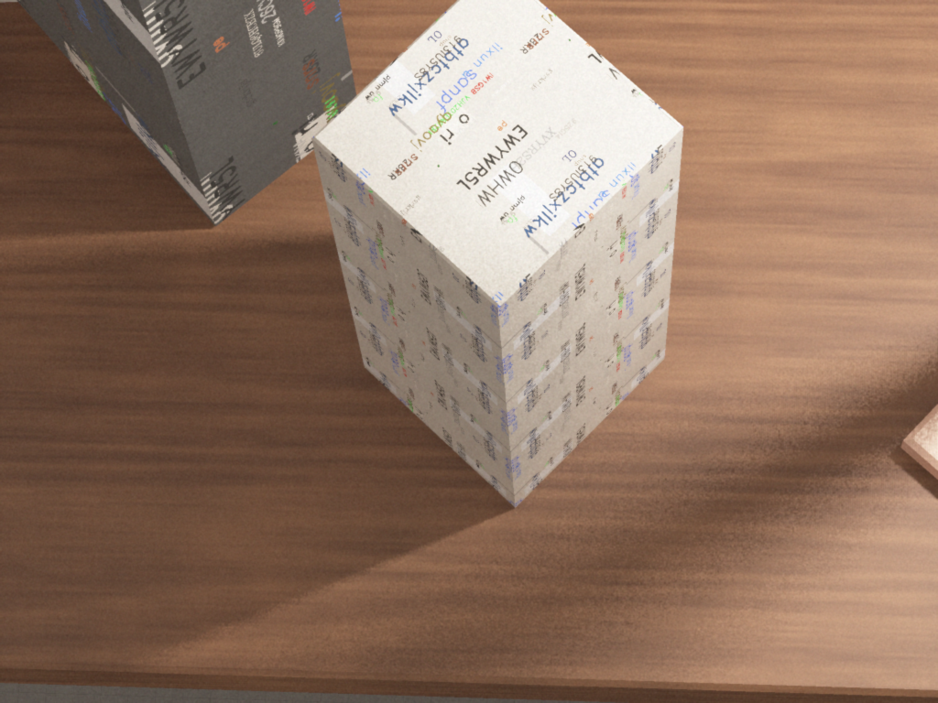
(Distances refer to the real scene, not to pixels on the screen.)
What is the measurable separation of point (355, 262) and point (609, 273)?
3.15 inches

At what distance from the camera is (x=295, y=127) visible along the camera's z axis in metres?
0.997

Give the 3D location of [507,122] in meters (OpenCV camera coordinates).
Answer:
(0.011, -0.063, 0.805)

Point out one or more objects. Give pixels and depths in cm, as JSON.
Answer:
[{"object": "box", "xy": [505, 233], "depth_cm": 79.4}]

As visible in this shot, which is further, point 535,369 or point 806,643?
point 806,643

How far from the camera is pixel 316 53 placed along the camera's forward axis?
3.150 feet

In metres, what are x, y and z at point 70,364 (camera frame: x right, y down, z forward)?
(-0.136, 0.005, 1.005)

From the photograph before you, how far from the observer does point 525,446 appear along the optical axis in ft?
3.048

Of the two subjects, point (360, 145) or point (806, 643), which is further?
point (806, 643)

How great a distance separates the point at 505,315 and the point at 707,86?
25.4cm

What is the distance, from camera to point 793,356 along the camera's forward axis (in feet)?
3.267

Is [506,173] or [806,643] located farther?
[806,643]

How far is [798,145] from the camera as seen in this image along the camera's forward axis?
1.020m

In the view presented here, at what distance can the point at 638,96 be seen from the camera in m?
0.805

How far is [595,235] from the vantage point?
0.813 meters

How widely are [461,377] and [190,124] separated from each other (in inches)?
4.91

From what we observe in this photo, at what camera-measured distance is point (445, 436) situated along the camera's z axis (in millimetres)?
981

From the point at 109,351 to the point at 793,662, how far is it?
0.833ft
